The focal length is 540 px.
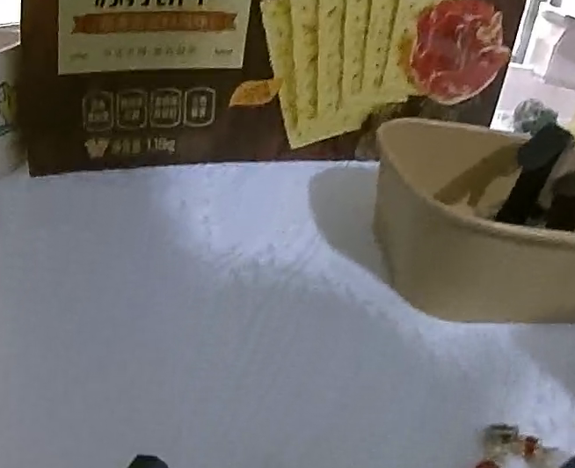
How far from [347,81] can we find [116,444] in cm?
25.9

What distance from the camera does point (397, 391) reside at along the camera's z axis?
19.6 cm

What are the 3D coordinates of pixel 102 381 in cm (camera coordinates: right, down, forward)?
(-6.9, 5.1, 18.5)

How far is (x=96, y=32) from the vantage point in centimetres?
27.8

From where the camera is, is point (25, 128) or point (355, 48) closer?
point (25, 128)

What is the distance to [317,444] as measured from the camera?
0.564 feet

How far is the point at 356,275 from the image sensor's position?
258 millimetres

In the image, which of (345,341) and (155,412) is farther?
(345,341)

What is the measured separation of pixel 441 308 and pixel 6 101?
272mm

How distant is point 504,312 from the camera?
0.23 metres

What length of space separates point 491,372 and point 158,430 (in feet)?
0.44

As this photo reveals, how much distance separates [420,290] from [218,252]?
0.321ft

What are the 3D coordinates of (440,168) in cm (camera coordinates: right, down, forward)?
(8.9, -4.0, 31.0)

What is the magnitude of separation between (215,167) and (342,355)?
0.17m

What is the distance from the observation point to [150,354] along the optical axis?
0.20 metres

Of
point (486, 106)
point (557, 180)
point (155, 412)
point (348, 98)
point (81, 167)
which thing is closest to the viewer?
point (155, 412)

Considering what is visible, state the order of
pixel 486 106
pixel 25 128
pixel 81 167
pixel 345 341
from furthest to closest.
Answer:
pixel 486 106 → pixel 81 167 → pixel 25 128 → pixel 345 341

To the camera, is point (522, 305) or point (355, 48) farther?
point (355, 48)

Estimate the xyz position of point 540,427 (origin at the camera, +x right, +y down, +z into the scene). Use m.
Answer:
(0.098, 0.074, 0.184)

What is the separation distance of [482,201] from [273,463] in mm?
223

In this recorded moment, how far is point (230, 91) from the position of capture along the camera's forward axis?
321 mm

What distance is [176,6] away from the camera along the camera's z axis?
283 mm

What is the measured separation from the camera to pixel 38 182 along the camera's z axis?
0.30 meters
